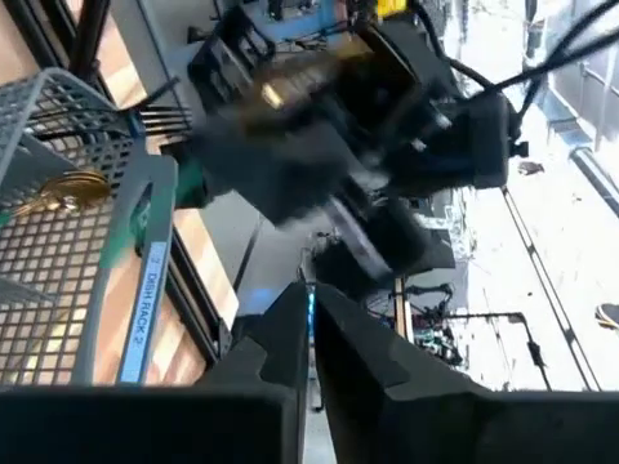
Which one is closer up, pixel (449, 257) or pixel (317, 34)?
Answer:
pixel (317, 34)
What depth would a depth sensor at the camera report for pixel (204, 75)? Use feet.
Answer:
0.9 ft
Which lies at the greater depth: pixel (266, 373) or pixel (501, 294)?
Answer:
pixel (501, 294)
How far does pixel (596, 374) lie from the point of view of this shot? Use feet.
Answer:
11.1 ft
